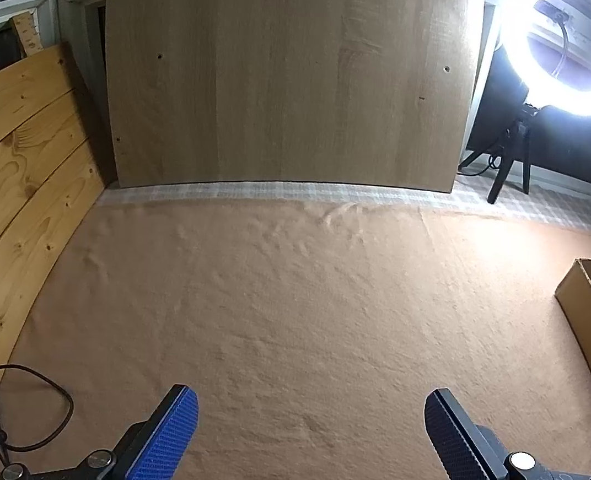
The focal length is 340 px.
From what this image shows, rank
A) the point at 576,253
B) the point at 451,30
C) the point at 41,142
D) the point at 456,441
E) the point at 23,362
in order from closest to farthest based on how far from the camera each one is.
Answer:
the point at 456,441 → the point at 23,362 → the point at 41,142 → the point at 451,30 → the point at 576,253

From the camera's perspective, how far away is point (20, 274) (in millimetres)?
313

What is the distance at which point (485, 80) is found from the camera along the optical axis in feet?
1.67

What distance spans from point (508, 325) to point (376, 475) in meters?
0.23

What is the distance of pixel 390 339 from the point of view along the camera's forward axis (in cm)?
31.2

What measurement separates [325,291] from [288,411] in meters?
0.14

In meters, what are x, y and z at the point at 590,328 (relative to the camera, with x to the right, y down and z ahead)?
(0.358, 0.090, 0.285)

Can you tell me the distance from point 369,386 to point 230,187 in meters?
0.36

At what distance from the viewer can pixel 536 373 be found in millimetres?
277

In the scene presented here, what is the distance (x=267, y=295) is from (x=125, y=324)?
0.506ft

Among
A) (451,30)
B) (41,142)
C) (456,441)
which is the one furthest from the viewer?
(451,30)

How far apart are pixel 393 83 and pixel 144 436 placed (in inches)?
19.99

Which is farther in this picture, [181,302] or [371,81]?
[371,81]

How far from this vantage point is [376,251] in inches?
16.04

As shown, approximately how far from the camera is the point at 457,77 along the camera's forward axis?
17.28 inches

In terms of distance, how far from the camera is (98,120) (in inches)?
20.03

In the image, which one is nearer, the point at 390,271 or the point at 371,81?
the point at 390,271

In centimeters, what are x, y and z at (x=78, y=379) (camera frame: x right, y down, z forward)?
(-21.4, 12.5, 26.0)

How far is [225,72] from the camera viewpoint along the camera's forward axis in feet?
1.44

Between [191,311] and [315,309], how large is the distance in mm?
127

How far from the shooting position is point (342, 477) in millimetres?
211

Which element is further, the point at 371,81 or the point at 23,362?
the point at 371,81

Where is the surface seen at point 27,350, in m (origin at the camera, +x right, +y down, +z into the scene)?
(-0.304, 0.106, 0.278)
